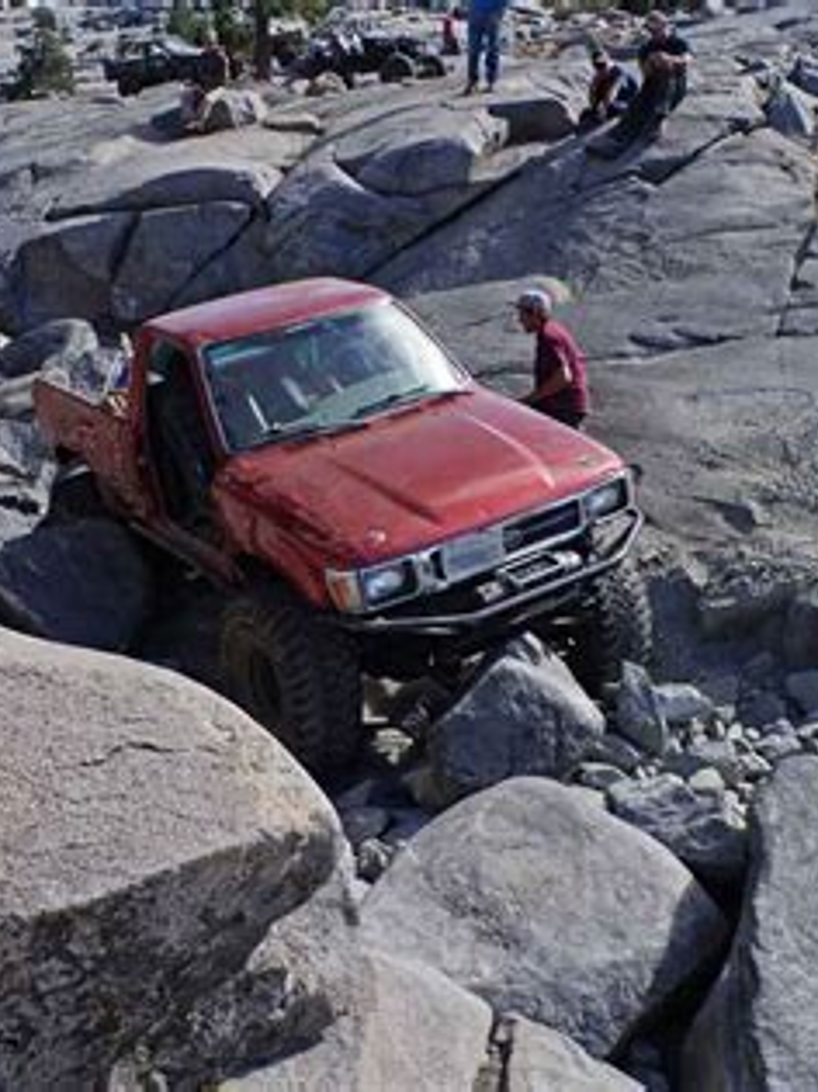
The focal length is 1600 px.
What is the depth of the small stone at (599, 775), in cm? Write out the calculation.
Edge pixels: (569, 778), (629, 777)
Actual size ≈ 26.6 cm
Size in pixels = √((629 − 569)² + (778 − 777)²) = 60 px
Distance from the camera = focal length × actual size ÷ size in pixels = 1600 × 26.6 ÷ 60 = 709.3 cm
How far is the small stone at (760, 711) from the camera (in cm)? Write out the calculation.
Edge pixels: (738, 709), (787, 709)
Actual size ≈ 25.3 cm
Size in pixels = 787 − 738 = 49 px
Distance from the camera = focal length × actual size ÷ size in pixels = 1600 × 25.3 ÷ 49 = 826.1 cm
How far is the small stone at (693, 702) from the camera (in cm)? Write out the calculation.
Edge pixels: (658, 705), (722, 705)
Actual size ≈ 31.6 cm
Size in pixels = 722 − 658 = 64 px
Distance from the camera = focal length × actual size ÷ size in pixels = 1600 × 31.6 ÷ 64 = 790.0 cm
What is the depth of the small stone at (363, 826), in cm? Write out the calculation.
Edge pixels: (344, 830), (388, 812)
Actual size ≈ 21.2 cm
Size in pixels = √((388 − 344)² + (830 − 812)²) = 48 px
Distance from the camera = focal length × actual size ÷ size in pixels = 1600 × 21.2 ÷ 48 = 706.7 cm
